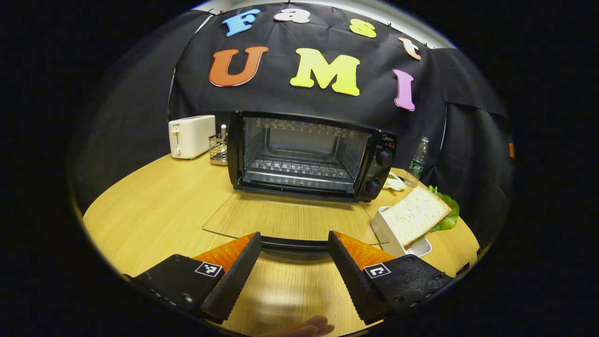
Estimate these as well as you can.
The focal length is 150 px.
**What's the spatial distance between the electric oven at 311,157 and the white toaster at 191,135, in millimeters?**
401

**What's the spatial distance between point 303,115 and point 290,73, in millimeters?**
488

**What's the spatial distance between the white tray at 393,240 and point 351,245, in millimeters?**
124

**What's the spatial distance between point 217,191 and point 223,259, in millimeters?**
245

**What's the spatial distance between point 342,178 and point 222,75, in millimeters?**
744

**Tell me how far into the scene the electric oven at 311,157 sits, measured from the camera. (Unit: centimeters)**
46.1

